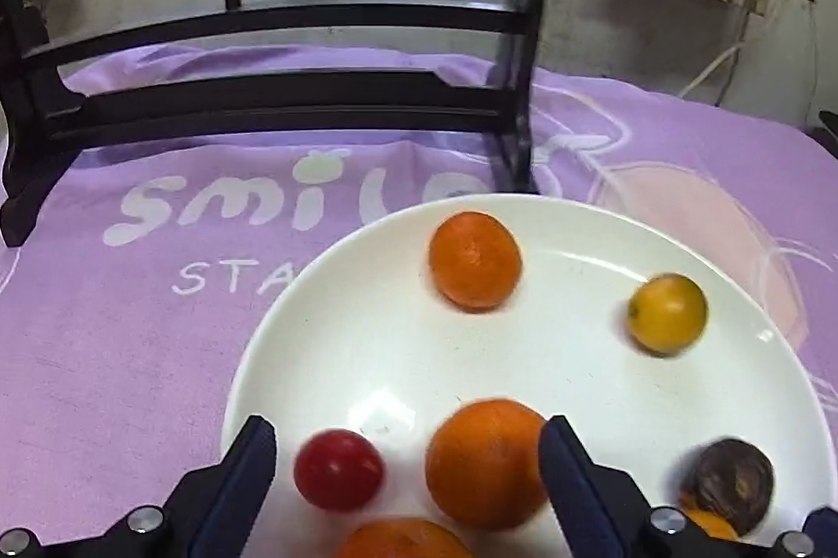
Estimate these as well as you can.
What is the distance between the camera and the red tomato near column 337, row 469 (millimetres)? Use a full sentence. The distance from the camera to the red tomato near column 337, row 469 is 144 mm.
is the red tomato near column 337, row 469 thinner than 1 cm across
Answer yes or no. No.
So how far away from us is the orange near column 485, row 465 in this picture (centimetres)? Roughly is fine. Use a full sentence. Relative to the camera, the orange near column 485, row 465 sits at a depth of 14 cm.
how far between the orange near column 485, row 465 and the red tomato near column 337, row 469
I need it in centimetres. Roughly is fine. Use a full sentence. The straight-line distance between the orange near column 485, row 465 and the red tomato near column 337, row 469 is 5 cm.
